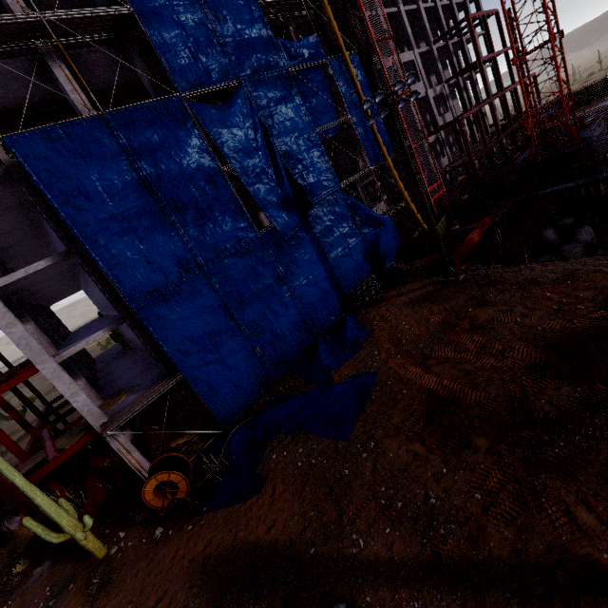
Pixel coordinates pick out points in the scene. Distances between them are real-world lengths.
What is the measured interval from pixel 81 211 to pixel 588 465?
19387 millimetres

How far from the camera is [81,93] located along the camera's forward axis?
48.3 feet

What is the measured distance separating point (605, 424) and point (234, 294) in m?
15.5

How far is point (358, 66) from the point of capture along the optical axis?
23.6 m

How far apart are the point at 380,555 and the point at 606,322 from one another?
10990 millimetres

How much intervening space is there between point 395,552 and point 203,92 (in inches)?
842

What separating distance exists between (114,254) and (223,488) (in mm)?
11390

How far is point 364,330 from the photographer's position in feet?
61.5

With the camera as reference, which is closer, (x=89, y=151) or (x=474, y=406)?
(x=474, y=406)

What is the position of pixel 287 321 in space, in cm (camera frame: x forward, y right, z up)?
(1916, -105, -111)

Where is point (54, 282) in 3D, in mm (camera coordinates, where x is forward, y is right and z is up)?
(20109, -16496, 1414)

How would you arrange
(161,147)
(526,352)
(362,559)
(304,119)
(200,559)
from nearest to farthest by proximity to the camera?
(362,559)
(200,559)
(526,352)
(161,147)
(304,119)

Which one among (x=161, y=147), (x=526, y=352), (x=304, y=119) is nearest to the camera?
(x=526, y=352)

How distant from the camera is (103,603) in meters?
10.7

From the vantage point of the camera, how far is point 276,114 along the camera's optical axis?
19.1 m

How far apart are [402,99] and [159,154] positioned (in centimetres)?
1257

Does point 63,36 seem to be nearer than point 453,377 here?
No

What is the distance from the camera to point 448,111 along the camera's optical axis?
3519 cm

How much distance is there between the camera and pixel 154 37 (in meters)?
15.1

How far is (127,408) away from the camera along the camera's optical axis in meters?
14.7

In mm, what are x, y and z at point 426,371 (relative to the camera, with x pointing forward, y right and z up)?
(13148, 5280, -2938)

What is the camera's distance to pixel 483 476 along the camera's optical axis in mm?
8516

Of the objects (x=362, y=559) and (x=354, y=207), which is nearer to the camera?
(x=362, y=559)
